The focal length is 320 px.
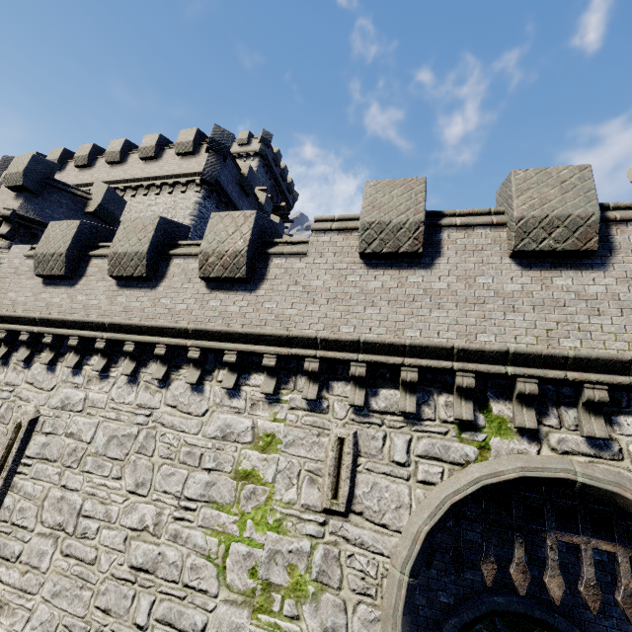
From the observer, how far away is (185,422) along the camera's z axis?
7441 mm

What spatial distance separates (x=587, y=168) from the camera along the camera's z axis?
6059 mm

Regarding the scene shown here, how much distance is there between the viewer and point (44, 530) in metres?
7.35

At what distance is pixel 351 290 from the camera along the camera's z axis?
698 centimetres

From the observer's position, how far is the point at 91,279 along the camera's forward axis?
935 cm

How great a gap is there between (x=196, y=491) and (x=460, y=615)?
617cm

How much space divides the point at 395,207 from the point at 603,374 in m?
4.82

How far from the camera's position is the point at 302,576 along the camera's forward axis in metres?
5.70

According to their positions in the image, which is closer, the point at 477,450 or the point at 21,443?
the point at 477,450

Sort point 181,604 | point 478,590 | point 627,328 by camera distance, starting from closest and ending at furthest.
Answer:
point 627,328
point 181,604
point 478,590

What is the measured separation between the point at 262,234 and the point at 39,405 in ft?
25.6

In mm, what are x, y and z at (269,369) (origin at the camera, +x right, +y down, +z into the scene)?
(-1060, 1216, 7141)

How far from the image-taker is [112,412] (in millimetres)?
8062

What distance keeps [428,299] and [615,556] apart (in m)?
5.24

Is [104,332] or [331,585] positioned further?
[104,332]

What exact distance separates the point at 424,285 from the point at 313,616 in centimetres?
635

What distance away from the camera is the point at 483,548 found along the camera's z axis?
568 centimetres

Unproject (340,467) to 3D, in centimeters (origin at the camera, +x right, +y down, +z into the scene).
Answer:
(47, 295, 616)

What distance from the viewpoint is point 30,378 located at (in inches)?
363

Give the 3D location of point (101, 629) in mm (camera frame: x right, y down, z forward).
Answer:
(-4261, 6221, 6270)

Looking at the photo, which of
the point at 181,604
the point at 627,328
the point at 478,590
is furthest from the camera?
the point at 478,590

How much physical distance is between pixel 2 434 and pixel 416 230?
12069 millimetres

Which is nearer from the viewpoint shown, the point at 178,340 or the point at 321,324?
the point at 321,324
